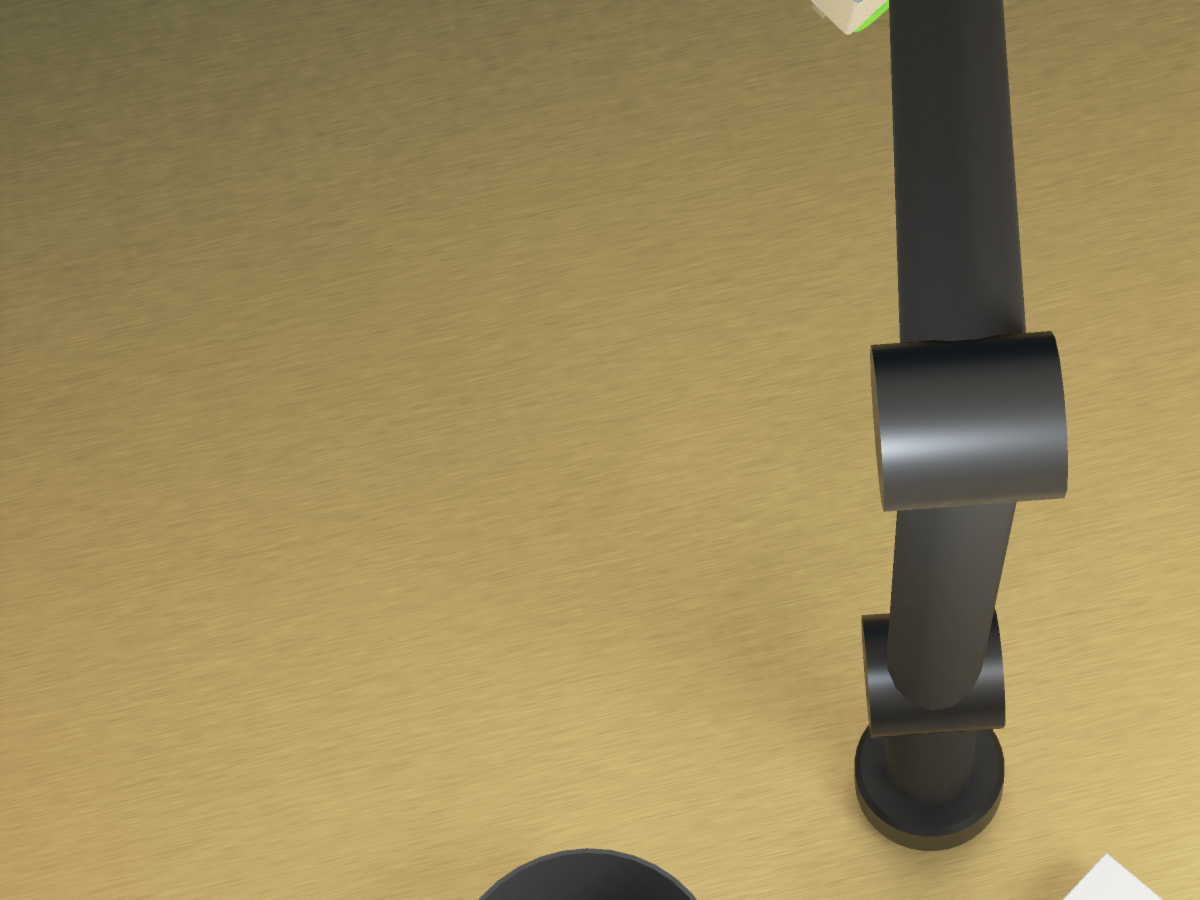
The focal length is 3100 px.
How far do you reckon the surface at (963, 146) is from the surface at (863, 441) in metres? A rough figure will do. 0.7 meters
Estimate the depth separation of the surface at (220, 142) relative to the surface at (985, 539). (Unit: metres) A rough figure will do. 0.8 meters
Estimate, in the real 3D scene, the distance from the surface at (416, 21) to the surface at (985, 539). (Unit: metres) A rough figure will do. 1.0 meters
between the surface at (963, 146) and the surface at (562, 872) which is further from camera the surface at (562, 872)
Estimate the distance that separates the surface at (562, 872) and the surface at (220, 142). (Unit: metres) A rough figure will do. 0.7 meters
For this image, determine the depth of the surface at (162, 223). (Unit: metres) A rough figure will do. 2.3 meters
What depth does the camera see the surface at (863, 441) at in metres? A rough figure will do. 2.1 meters
